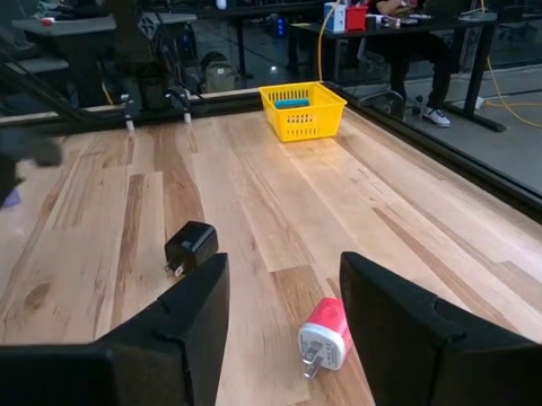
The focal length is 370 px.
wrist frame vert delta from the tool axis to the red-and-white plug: Down: 9.6 centimeters
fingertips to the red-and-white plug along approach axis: 8.3 centimeters
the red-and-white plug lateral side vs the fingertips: Right
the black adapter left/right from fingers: Left: 6.7 centimeters
